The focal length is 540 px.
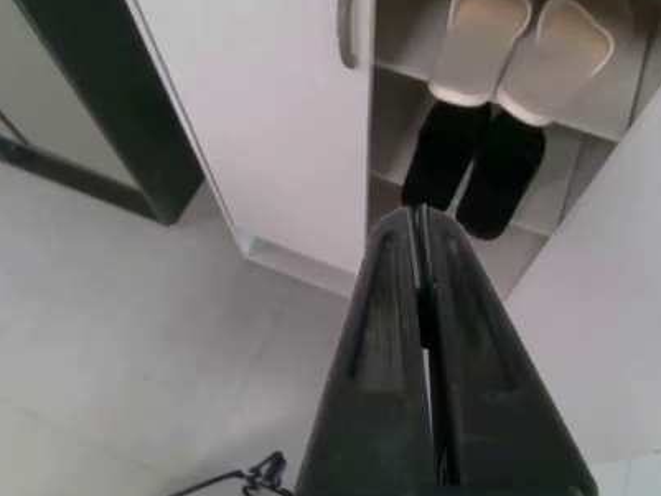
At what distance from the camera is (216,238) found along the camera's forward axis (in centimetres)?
116.6

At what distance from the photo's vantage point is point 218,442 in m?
1.018

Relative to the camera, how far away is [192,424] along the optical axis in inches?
40.74

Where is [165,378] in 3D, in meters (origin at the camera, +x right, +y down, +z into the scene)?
(-0.318, 0.253, 1.072)

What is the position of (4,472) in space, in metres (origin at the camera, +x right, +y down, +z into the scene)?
(-0.609, 0.421, 1.053)

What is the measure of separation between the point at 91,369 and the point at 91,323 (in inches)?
3.70

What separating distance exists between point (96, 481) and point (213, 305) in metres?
0.383

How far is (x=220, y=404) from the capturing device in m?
1.040

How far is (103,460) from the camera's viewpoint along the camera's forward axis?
103.7 cm

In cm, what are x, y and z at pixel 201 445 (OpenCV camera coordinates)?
(-23.8, 36.9, 102.0)

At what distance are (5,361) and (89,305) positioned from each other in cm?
19.3

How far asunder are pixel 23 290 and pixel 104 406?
31.7 cm

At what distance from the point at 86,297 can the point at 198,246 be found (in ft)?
0.816

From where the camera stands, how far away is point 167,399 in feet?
3.467

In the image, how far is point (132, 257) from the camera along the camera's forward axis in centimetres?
117.1

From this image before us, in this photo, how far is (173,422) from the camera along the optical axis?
104.1 cm

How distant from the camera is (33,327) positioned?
3.764 ft
